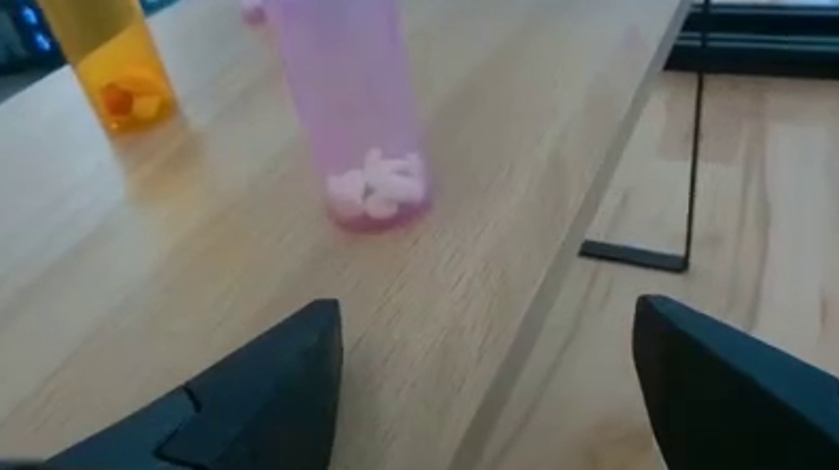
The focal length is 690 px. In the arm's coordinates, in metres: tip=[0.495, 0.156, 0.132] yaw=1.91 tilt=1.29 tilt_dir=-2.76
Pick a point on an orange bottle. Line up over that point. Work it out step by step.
Orange bottle: pixel (85, 3)
Where the gripper would land: below the image
Offset right in the image: about -0.093 m
Offset up in the image: about 0.094 m
Image right, in the arm's axes = (cos(yaw), sin(yaw)) = (cos(1.91), sin(1.91)) = (-0.333, 0.943)
Image up, in the arm's axes = (-sin(yaw), cos(yaw)) = (-0.943, -0.333)
Move = offset right * image right + offset up * image up = -0.093 * (-0.333, 0.943) + 0.094 * (-0.943, -0.333) = (-0.058, -0.119) m
Goal = tip + move = (0.495, 0.156) + (-0.058, -0.119) = (0.437, 0.037) m
Distance to move = sqrt((-0.058)^2 + (-0.119)^2) = 0.132 m
Lined up before the move (within 0.02 m)? 0.132 >= 0.02, so no
